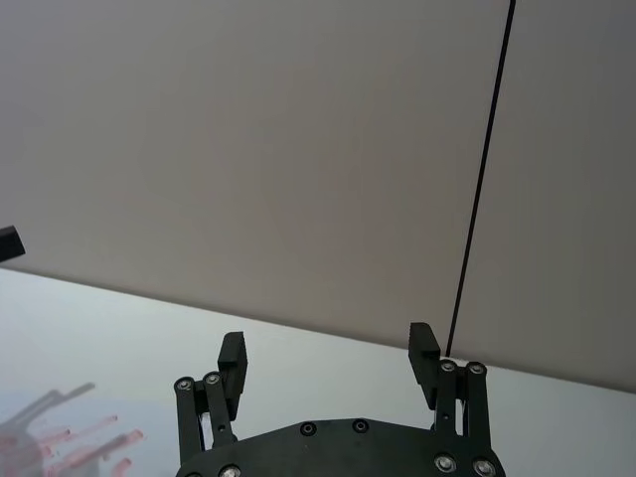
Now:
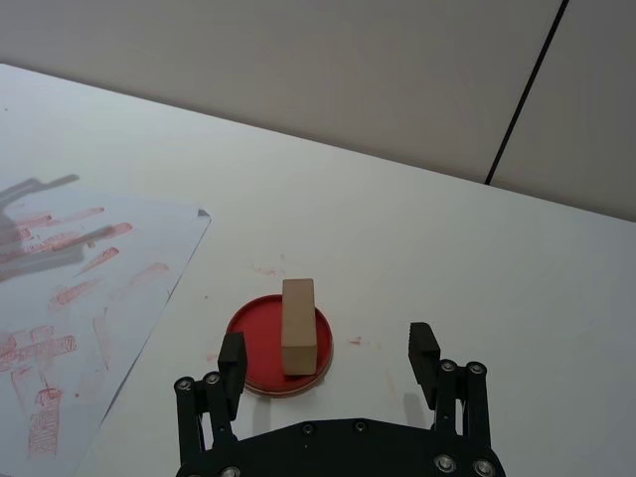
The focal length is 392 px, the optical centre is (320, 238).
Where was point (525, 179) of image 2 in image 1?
[475, 347]
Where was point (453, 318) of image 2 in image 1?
out of view
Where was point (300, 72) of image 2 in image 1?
[281, 274]
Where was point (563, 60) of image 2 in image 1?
[481, 260]
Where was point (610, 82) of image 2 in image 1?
[519, 275]
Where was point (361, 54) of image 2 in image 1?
[328, 261]
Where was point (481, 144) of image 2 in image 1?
[434, 322]
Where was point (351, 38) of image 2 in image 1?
[319, 250]
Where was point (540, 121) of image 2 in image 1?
[475, 303]
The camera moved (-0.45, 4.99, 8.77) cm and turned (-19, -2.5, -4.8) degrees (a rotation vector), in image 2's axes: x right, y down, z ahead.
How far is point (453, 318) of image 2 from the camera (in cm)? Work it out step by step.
Same point in image 1: out of view, so can't triangulate
Estimated depth ≈ 28.2 cm
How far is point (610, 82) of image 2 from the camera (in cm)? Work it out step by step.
Same point in image 1: (519, 275)
Lens distortion: small
Corrected for the turn = (519, 275) rotated by (19, 2.5, 4.8) degrees = (546, 161)
Parallax in y = 161 − 82 = 79 px
Pixels from centre = 161 − 238 = -77 px
Depth = (focal length × move down − pixels from centre × move ahead) ÷ parallax = (392 × 4.99 − (-77) × 8.77) ÷ 79 = (1956.08 − (-675.29)) ÷ 79 = 2631.37 ÷ 79 = 33.3 cm
